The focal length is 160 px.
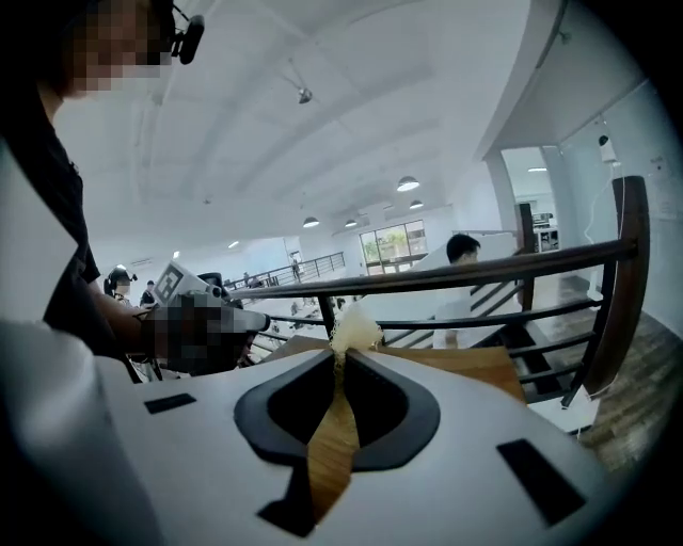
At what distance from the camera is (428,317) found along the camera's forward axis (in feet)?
6.499

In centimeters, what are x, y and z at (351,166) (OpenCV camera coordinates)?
(36.2, -306.9, 419.8)

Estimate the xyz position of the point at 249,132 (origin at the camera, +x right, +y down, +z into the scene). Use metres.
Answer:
(-1.685, -2.611, 2.206)

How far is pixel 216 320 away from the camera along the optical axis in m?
0.193

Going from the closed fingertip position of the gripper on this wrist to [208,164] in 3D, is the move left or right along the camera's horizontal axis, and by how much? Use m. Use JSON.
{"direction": "left", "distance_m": 2.818}

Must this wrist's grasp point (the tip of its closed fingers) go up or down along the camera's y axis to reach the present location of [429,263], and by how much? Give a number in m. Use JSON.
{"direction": "up", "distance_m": 0.153}

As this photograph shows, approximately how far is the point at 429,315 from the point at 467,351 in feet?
5.665

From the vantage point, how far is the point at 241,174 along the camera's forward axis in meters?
3.375

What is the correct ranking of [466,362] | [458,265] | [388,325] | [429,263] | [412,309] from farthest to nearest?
[412,309] → [429,263] → [388,325] → [458,265] → [466,362]

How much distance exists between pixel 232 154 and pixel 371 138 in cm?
316.6

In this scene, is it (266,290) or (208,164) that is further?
(208,164)

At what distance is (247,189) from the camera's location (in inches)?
162.26

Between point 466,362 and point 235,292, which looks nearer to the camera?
point 466,362

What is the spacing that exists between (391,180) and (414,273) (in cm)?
580.6

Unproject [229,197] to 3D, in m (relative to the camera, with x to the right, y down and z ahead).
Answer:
(-3.324, -2.259, 4.091)

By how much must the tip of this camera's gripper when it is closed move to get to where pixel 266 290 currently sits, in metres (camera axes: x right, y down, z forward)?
(-0.528, 0.085, 1.009)

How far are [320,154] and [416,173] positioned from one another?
3.398 metres

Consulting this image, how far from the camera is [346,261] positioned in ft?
27.334

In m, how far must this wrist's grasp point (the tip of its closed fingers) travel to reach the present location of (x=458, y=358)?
0.582

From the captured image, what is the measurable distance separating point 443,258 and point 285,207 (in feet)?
18.067

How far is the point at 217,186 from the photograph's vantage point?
336.3 cm

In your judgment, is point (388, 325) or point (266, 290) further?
point (266, 290)

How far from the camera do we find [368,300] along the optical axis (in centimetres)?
244.4

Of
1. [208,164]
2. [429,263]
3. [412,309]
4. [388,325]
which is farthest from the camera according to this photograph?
[208,164]

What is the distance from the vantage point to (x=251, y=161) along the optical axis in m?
3.053

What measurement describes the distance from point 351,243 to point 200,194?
6.583 metres

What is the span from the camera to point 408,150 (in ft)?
11.887
